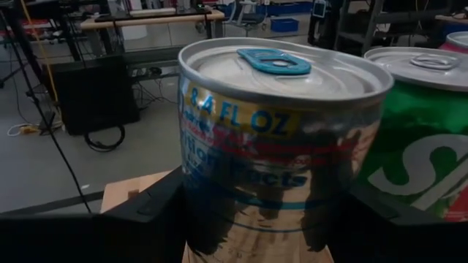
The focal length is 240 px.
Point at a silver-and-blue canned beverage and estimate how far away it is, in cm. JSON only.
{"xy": [281, 98], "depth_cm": 5.0}
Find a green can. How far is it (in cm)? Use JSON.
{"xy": [414, 166], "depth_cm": 9.7}
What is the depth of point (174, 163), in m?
1.74
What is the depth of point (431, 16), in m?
2.97
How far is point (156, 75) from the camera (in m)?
2.47
